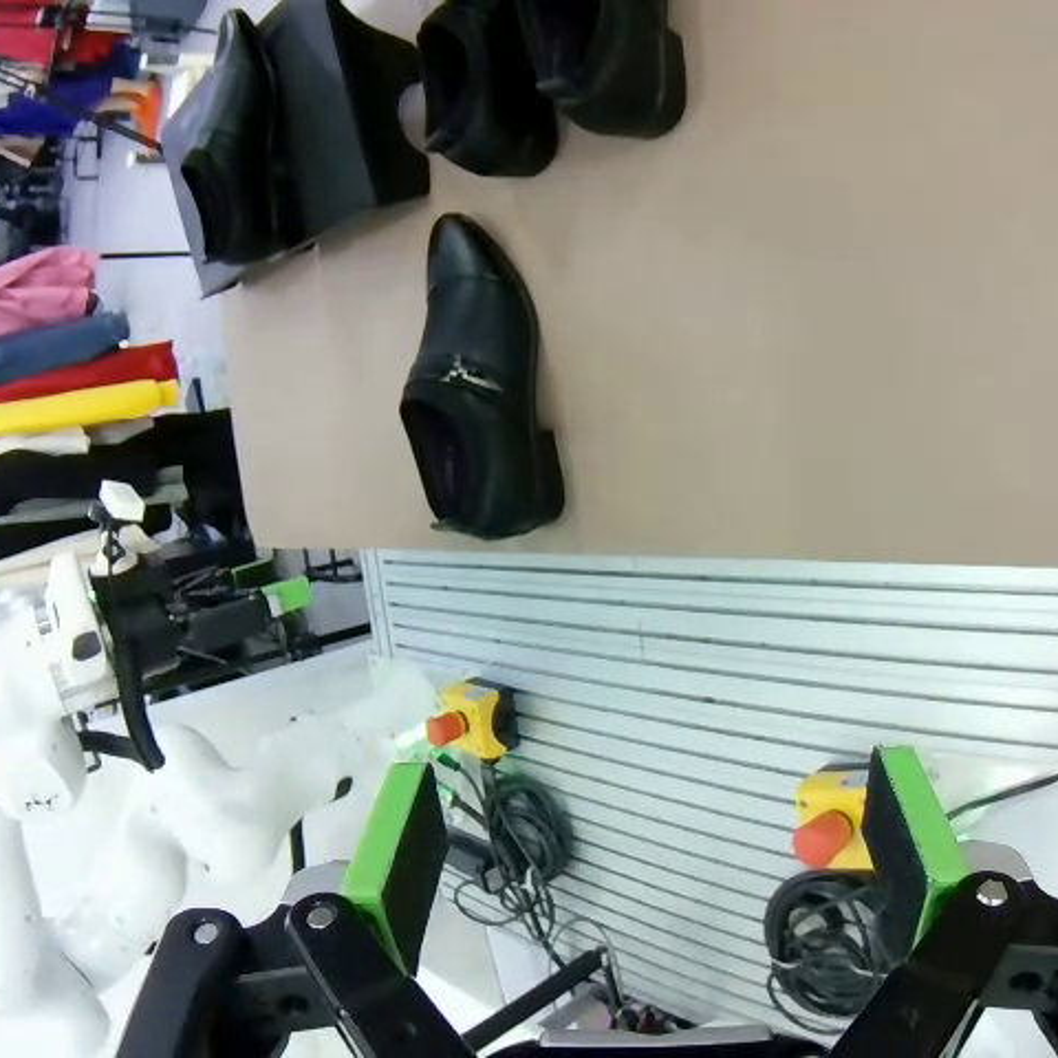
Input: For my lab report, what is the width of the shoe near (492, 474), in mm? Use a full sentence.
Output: The width across the shoe near (492, 474) works out to 101 mm.
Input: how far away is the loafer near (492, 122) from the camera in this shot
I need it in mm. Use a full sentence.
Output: The distance between the camera and the loafer near (492, 122) comes out to 506 mm.
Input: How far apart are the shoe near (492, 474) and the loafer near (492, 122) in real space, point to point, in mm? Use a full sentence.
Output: The actual distance between the shoe near (492, 474) and the loafer near (492, 122) is close to 258 mm.
